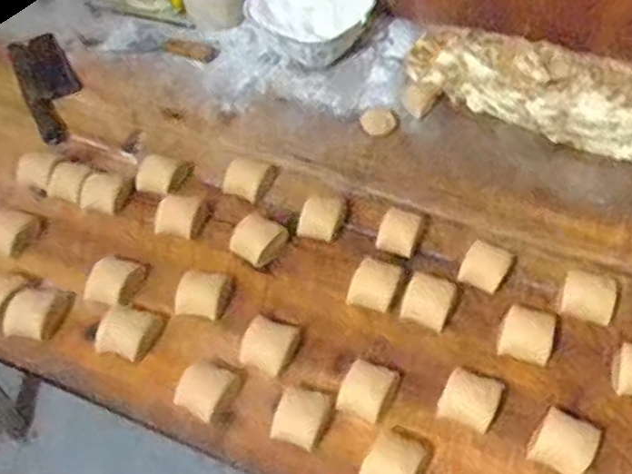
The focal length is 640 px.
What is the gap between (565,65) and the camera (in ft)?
2.916

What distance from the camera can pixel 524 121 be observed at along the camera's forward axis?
93.5 centimetres

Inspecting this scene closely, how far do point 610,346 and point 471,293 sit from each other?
0.160 meters

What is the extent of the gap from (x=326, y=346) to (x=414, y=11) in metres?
0.621

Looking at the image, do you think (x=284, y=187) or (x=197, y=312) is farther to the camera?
(x=284, y=187)

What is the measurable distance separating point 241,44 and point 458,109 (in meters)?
0.370

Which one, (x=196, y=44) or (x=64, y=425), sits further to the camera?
(x=64, y=425)

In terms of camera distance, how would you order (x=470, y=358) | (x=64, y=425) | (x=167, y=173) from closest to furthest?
(x=470, y=358), (x=167, y=173), (x=64, y=425)

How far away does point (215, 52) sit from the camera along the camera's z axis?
1.037m

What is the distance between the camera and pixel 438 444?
670 mm

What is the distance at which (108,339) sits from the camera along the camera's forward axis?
2.360ft

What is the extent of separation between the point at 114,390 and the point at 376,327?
0.975 ft

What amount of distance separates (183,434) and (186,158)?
0.395 metres

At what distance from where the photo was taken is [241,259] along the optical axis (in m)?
0.805

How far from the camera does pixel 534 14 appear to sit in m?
1.006

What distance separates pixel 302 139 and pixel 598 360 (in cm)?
49.2

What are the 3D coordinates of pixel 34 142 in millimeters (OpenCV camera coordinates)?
(-401, -135, 914)

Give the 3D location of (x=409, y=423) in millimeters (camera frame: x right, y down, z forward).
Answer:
(99, 198, 682)

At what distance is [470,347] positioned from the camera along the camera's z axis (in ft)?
2.380

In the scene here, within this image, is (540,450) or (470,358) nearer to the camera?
(540,450)

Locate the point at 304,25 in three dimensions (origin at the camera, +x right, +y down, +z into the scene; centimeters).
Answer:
(-1.8, -32.8, 99.8)

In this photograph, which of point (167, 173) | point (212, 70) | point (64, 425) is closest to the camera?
point (167, 173)

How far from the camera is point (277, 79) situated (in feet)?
3.288
